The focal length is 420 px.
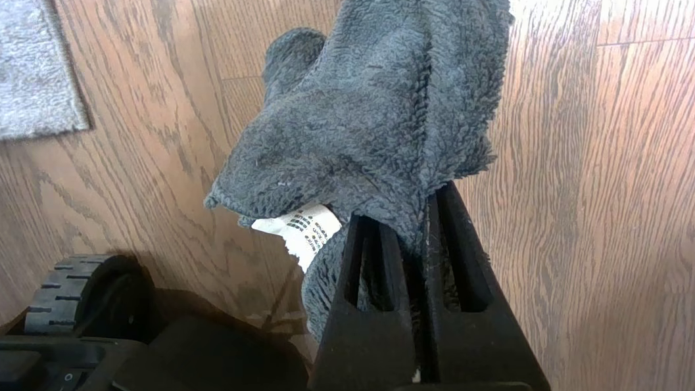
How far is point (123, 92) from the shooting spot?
435mm

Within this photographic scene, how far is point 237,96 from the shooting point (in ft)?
1.398

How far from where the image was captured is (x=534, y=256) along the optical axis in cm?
46.4

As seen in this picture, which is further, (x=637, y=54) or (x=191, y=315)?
(x=191, y=315)

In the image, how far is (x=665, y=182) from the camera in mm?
418

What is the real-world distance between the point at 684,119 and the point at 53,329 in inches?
26.10

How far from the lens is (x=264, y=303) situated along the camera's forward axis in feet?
1.735

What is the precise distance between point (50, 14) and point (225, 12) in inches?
6.49

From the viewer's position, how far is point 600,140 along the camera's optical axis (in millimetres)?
406

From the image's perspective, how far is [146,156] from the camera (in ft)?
1.510

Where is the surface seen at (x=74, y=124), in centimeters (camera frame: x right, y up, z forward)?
(-28.1, 7.3, 44.9)

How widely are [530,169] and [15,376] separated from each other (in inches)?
19.08

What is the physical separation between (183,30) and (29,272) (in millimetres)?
366

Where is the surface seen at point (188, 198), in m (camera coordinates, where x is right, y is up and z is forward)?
(-0.175, -0.003, 0.477)

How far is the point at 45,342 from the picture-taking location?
395mm

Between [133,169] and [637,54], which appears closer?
[637,54]
